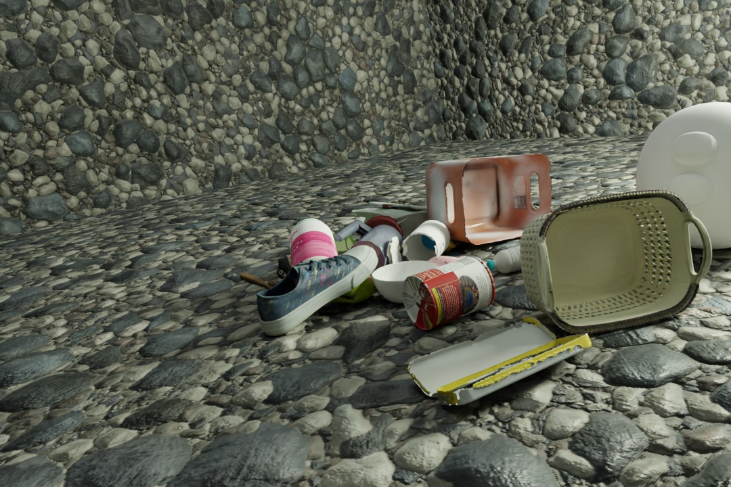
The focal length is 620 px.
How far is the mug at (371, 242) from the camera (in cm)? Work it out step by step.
Edges: (335, 238), (402, 238)
Physical size ≈ 13.8 cm
Apparent size = 402 - 335 = 67 px
Depth = focal length × physical size / apparent size = 620 × 13.8 / 67 = 127.7 cm
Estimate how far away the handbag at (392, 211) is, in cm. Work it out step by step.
Edges: (351, 212), (426, 218)
Physical size ≈ 18.0 cm
Apparent size = √((426 - 351)² + (218 - 212)²) = 75 px
Depth = focal length × physical size / apparent size = 620 × 18.0 / 75 = 148.8 cm
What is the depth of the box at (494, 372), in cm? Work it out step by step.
Edges: (425, 394), (587, 334)
Physical size ≈ 21.3 cm
Apparent size = √((587 - 425)² + (394 - 334)²) = 173 px
Depth = focal length × physical size / apparent size = 620 × 21.3 / 173 = 76.3 cm
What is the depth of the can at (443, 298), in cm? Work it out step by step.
Edges: (405, 308), (492, 274)
Physical size ≈ 14.4 cm
Apparent size = √((492 - 405)² + (308 - 274)²) = 93 px
Depth = focal length × physical size / apparent size = 620 × 14.4 / 93 = 96.0 cm
